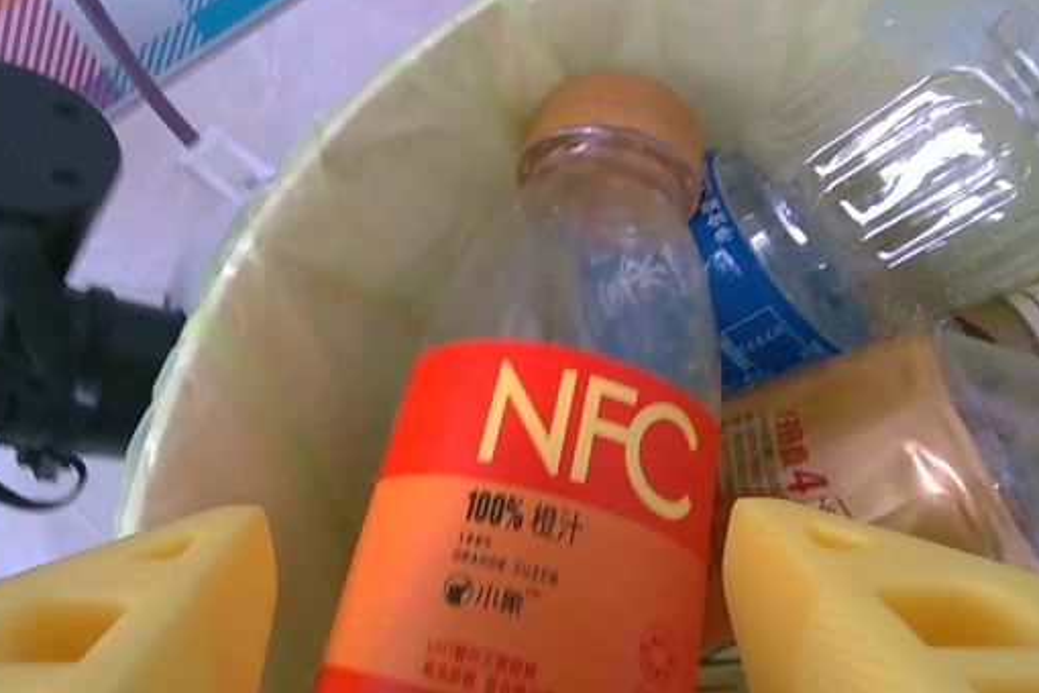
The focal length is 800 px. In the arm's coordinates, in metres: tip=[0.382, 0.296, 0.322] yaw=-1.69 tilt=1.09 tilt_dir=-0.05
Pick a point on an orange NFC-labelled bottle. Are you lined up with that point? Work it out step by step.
Orange NFC-labelled bottle: at (526, 585)
Going straight down, the gripper lands at: (510, 571)
Offset right in the picture ≈ 0.002 m
Offset up in the picture ≈ -0.002 m
Picture right, in the arm's axes = (cos(yaw), sin(yaw)) = (cos(-1.69), sin(-1.69)) = (-0.119, -0.993)
Picture up, in the arm's axes = (-sin(yaw), cos(yaw)) = (0.993, -0.119)
Move = offset right × picture right + offset up × picture up = 0.002 × (-0.119, -0.993) + (-0.002) × (0.993, -0.119) = (-0.002, -0.002) m
New position = tip + move = (0.382, 0.296) + (-0.002, -0.002) = (0.380, 0.294) m
Length of the move = √((-0.002)² + (-0.002)²) = 0.003 m
Lined up (within 0.02 m)? 0.003 < 0.02, so yes
